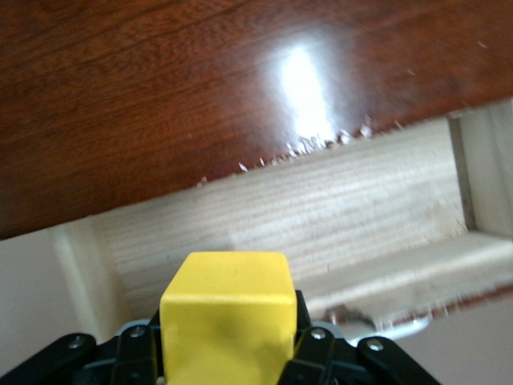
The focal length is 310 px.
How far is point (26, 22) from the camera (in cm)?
14.7
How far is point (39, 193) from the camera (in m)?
0.15
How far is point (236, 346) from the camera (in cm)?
11.5
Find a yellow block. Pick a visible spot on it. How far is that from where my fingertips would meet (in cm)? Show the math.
Where the fingertips would meet: at (238, 306), depth: about 16.4 cm
Yellow block: at (228, 310), depth: about 11.3 cm
Ahead = object depth - fingertip depth = 11.3 - 16.4 = -5.1 cm
Right of the fingertips: about 0.0 cm
Down from the fingertips: about -1.7 cm
Total distance = sqrt(ahead^2 + right^2 + down^2) = sqrt((-5.1)^2 + 0.0^2 + (-1.7)^2) = 5.4 cm
